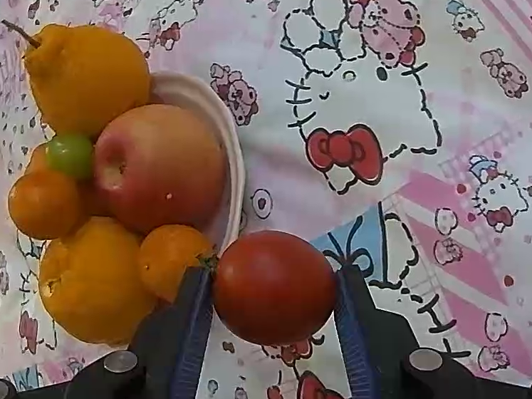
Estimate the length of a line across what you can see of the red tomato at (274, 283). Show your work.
Actual size ≈ 3.2 cm
Opposite edges: (274, 231), (274, 345)
Apparent size = 345 - 231 = 114 px
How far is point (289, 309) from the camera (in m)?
0.108
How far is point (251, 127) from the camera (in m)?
0.275
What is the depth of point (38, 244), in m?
0.374
